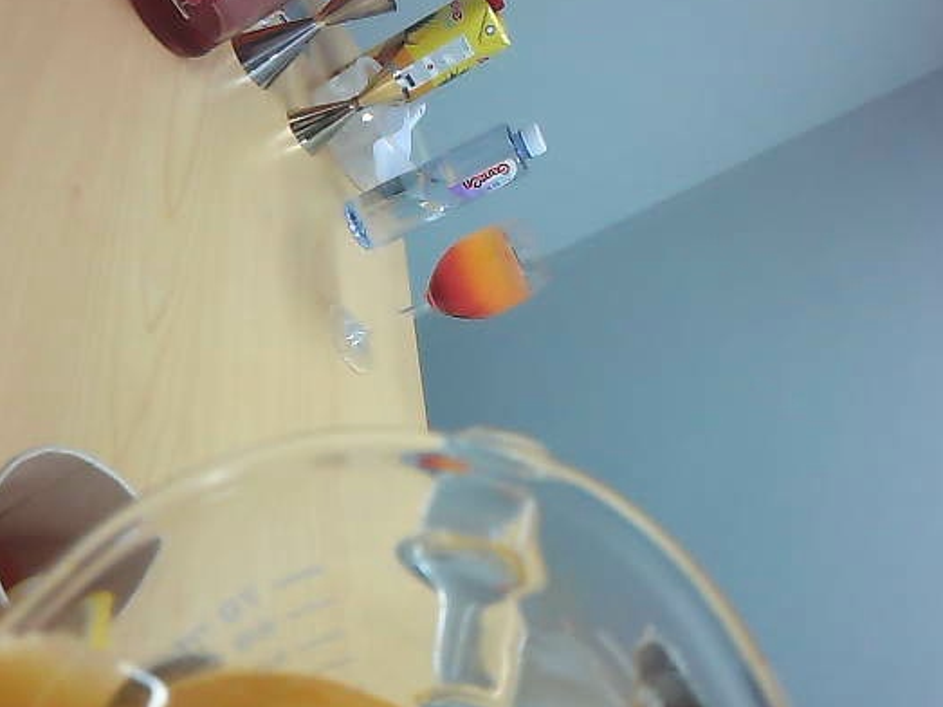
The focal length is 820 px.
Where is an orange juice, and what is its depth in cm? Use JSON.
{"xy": [478, 280], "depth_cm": 73.9}
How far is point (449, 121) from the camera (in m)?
2.217
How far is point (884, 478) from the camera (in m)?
1.706
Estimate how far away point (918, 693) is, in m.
1.449
